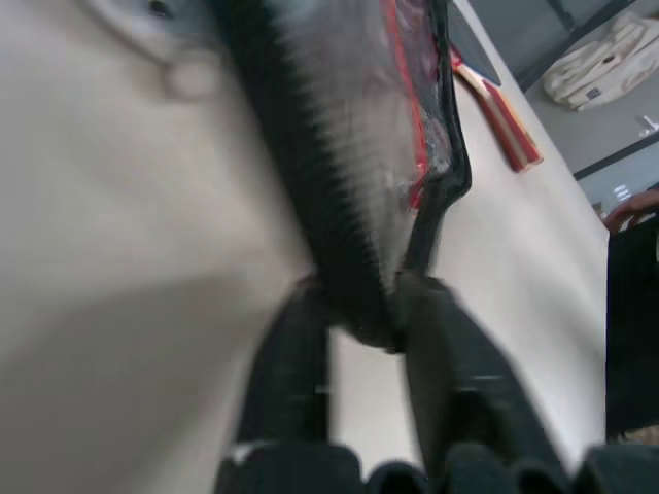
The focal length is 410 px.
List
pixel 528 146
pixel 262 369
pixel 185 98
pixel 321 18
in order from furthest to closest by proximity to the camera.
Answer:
pixel 528 146
pixel 185 98
pixel 321 18
pixel 262 369

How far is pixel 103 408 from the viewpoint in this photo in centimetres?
9.4

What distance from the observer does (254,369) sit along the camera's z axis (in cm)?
7.2

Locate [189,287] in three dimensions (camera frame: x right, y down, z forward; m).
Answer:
(-0.039, 0.011, 0.117)

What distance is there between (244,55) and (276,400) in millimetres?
65

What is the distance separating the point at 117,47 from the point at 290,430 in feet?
0.44

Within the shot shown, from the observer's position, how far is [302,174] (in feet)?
0.28

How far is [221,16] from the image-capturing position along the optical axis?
0.08 metres

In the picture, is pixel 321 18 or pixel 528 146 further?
pixel 528 146

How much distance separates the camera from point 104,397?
0.10 m

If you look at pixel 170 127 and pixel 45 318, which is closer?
pixel 45 318

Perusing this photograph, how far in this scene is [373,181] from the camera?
118 mm

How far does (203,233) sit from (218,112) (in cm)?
5.4

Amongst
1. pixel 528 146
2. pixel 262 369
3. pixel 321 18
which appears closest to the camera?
pixel 262 369

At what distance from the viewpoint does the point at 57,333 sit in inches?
3.69

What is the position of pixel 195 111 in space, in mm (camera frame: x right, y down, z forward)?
(-48, -50, 146)

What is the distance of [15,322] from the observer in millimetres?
89

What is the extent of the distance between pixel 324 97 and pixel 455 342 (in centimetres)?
6.8

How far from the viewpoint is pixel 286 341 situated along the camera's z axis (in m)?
0.07

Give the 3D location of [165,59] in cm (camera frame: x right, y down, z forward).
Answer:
(-5.8, -6.9, 14.4)

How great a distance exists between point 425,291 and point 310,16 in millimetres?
72

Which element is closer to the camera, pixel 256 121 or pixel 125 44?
pixel 256 121

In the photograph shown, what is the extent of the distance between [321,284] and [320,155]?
27mm
